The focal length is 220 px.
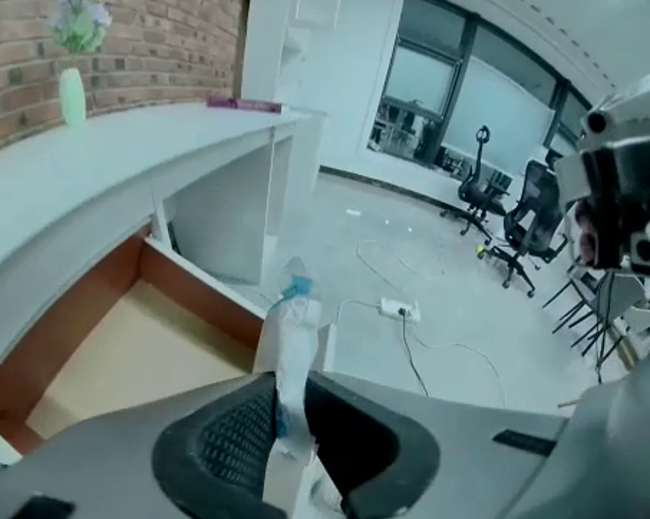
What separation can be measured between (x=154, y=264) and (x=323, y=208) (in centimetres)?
192.9

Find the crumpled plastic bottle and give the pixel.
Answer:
(293, 324)

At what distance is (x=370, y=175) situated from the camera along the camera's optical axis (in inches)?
127.06

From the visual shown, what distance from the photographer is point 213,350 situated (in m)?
0.343

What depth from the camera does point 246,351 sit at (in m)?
0.384

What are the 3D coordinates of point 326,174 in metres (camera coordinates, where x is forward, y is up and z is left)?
(3.173, 1.284, -0.042)

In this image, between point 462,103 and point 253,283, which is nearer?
point 253,283

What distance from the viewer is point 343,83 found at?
2.472 metres

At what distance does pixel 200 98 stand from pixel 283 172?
2.452 ft

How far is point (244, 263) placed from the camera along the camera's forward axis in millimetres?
1061

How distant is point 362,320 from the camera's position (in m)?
1.120

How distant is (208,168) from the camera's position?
34.9 centimetres

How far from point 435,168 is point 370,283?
2930 mm

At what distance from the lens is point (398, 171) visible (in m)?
3.165

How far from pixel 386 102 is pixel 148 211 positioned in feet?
11.964

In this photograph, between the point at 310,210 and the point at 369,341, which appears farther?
the point at 310,210

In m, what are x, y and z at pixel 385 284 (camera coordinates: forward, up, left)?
(1.405, -0.161, -0.393)

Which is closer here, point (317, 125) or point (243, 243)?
point (243, 243)
